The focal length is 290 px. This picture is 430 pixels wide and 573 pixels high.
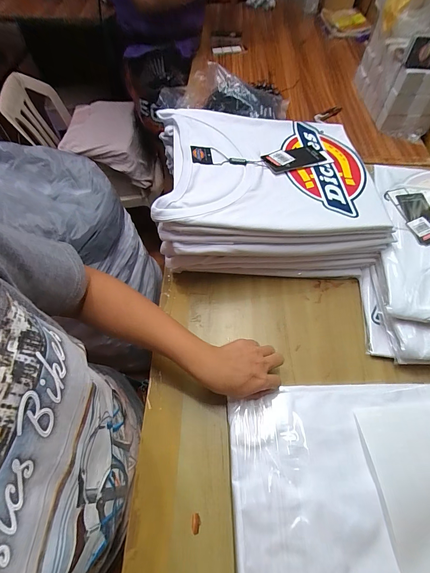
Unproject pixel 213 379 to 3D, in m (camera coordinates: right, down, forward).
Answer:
(-0.002, 0.111, 0.344)

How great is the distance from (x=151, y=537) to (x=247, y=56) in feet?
4.403

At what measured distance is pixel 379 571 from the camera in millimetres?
299

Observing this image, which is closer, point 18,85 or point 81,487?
point 81,487

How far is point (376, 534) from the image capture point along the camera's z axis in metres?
0.314

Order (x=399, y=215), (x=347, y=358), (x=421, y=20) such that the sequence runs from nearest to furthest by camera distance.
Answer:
(x=347, y=358) < (x=399, y=215) < (x=421, y=20)

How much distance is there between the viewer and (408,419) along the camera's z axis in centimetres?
37.5

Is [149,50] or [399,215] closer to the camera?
[399,215]

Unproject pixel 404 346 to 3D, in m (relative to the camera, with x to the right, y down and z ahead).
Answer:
(0.261, 0.082, 0.396)

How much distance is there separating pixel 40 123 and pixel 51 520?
4.494 ft

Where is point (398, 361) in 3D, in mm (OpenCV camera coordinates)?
(262, 107, 409)

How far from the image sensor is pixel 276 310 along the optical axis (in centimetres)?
46.4

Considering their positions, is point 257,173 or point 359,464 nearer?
point 359,464

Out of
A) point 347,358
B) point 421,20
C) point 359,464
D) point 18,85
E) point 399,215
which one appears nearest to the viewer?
point 359,464

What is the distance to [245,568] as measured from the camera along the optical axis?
0.294 metres

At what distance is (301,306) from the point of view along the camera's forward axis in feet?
1.537

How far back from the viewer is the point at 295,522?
12.31 inches

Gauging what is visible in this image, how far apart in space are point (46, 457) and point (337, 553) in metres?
0.313

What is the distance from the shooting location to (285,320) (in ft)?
1.487

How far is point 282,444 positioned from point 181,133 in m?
0.474

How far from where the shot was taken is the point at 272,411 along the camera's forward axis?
0.375m

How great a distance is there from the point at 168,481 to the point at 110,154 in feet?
3.630

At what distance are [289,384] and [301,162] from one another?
1.187ft
